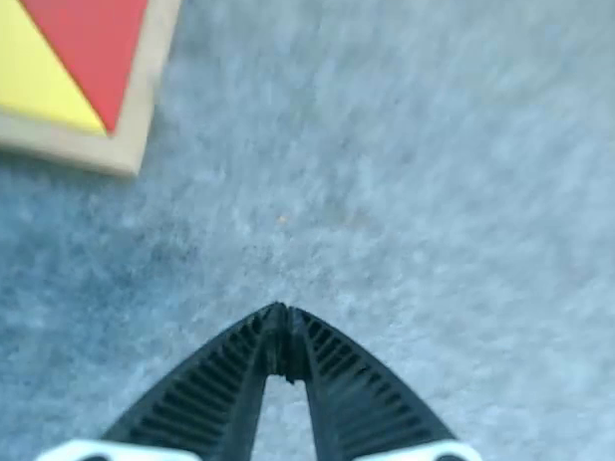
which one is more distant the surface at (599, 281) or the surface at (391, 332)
surface at (599, 281)
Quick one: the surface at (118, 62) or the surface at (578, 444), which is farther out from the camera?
surface at (578, 444)
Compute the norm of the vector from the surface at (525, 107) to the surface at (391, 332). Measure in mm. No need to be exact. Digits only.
127
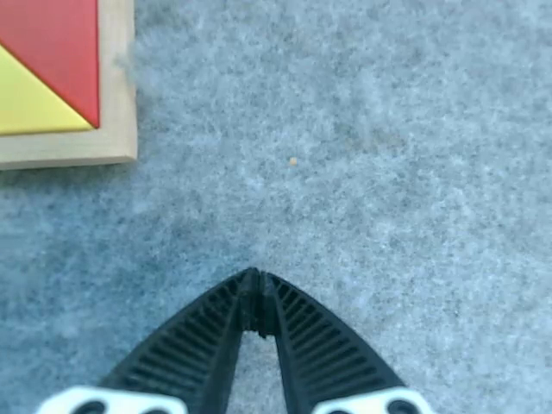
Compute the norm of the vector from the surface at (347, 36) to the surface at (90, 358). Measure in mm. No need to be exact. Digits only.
143
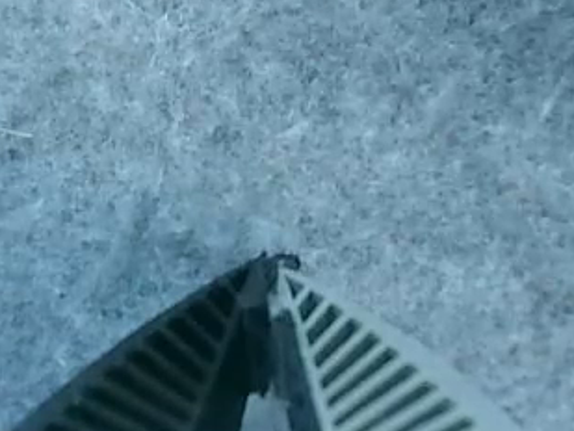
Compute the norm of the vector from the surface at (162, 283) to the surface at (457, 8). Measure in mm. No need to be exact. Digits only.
66
